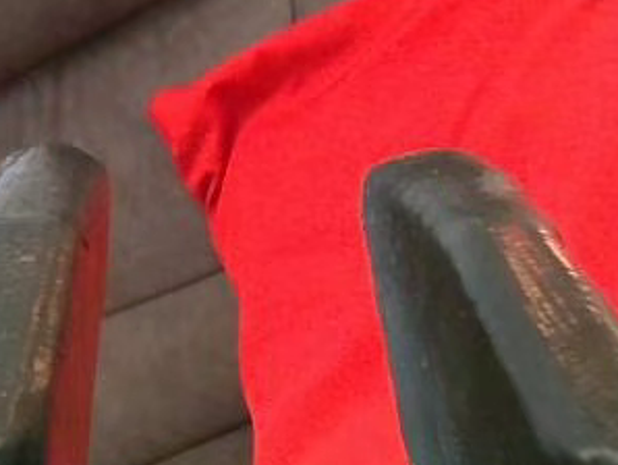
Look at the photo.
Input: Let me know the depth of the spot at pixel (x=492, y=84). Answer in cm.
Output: 47.6cm
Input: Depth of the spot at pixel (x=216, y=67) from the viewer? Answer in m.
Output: 0.540m
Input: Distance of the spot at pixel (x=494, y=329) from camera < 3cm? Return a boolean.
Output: false
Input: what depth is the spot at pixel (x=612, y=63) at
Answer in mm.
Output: 457mm
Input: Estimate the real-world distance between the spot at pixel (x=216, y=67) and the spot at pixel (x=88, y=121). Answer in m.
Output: 0.094m
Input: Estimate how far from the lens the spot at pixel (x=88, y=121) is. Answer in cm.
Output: 54.7cm
